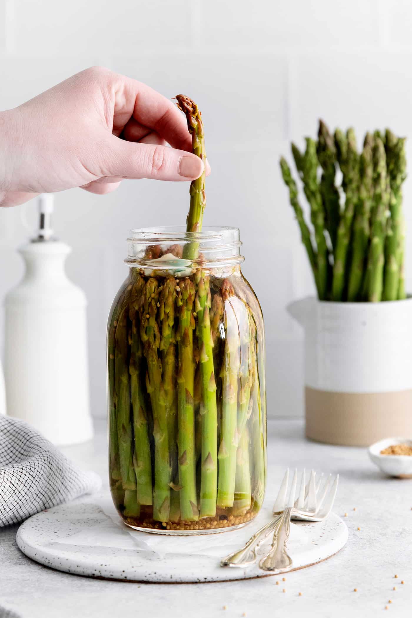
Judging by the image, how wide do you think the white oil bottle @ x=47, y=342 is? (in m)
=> 0.064 metres
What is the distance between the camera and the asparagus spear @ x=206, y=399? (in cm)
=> 59.6 centimetres
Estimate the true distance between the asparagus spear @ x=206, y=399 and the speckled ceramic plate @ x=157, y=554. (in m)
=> 0.087 metres
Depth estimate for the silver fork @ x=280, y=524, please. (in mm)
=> 614 millimetres
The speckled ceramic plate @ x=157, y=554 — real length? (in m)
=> 0.177 metres
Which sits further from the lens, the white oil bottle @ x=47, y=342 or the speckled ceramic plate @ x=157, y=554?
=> The white oil bottle
